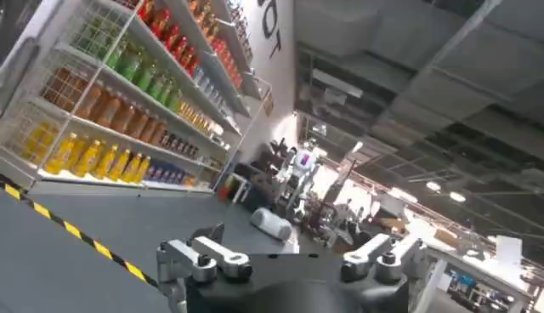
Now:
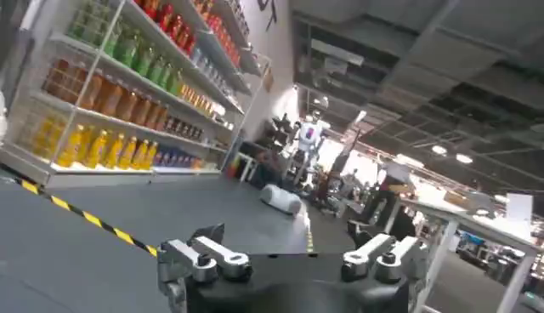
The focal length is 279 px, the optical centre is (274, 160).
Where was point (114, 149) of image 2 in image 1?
[105, 160]
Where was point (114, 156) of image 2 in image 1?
[104, 166]
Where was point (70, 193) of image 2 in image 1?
[53, 201]
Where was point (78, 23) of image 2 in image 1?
[84, 35]
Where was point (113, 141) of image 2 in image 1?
[105, 152]
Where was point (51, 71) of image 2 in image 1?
[51, 79]
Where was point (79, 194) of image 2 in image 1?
[63, 202]
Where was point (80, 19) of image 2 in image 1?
[87, 31]
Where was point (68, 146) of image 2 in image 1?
[58, 153]
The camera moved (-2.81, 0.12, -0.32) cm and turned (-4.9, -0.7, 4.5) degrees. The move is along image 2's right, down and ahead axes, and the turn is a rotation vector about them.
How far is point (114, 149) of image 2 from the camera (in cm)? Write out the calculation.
Same point in image 1: (105, 160)
Lens distortion: small
Corrected for the turn = (105, 160) rotated by (4.9, 0.7, -4.5) degrees = (109, 149)
Shift in x = 109 − 114 = -5 px, too small to triangulate
Depth ≈ 182.1 cm
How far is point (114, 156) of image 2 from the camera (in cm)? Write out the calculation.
Same point in image 1: (104, 166)
Lens distortion: small
Corrected for the turn = (104, 166) rotated by (4.9, 0.7, -4.5) degrees = (109, 155)
Shift in x = 109 − 114 = -5 px, too small to triangulate
Depth ≈ 183.3 cm
